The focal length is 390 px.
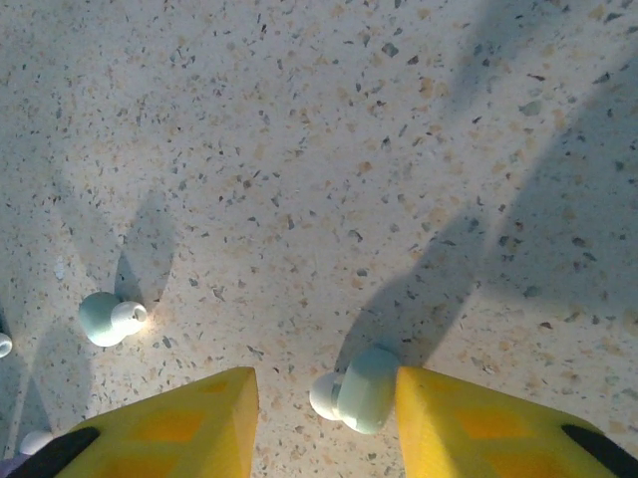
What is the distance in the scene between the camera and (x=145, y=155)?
0.492 feet

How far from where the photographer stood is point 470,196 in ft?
0.319

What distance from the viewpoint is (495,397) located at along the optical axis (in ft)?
0.238

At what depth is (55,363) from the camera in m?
0.176

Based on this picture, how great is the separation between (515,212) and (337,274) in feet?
0.162

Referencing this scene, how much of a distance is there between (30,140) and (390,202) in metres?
0.182

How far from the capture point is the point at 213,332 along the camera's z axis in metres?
0.134

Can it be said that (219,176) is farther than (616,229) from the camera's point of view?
Yes

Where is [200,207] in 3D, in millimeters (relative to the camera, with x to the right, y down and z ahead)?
(-42, -12, 137)

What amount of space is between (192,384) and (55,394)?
141mm

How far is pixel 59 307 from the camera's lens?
0.175m

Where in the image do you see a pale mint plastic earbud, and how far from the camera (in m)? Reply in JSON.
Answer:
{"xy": [361, 388], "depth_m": 0.101}

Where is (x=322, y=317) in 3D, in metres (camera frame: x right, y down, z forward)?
(0.001, 0.022, 0.116)

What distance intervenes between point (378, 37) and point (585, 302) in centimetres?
8.6

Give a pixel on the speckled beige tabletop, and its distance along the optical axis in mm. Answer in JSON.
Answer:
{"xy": [330, 149], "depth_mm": 115}

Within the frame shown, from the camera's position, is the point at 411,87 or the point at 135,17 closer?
the point at 411,87

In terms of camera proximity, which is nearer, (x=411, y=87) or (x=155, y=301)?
(x=411, y=87)

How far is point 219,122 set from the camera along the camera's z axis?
13.3cm

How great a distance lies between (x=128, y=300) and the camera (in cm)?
15.4
